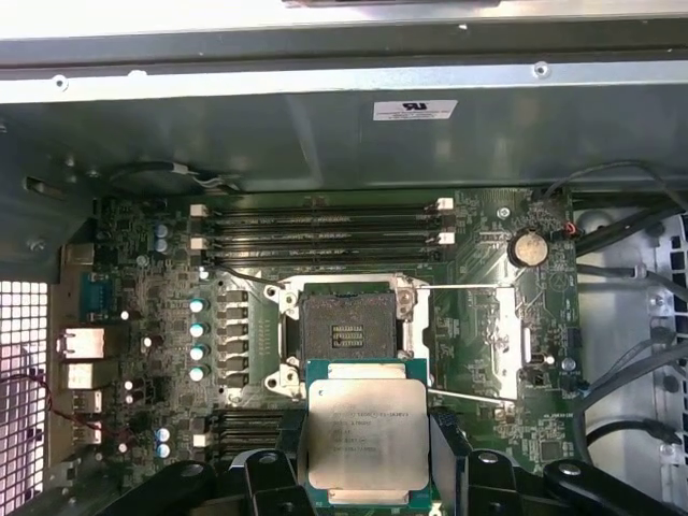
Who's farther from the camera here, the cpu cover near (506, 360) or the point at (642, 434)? The point at (642, 434).
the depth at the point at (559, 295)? Around 10.4 inches.
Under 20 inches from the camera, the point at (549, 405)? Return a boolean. True
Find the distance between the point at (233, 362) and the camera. Around 10.2 inches.
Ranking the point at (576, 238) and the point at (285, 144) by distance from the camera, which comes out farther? The point at (576, 238).
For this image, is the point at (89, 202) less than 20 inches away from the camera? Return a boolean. True
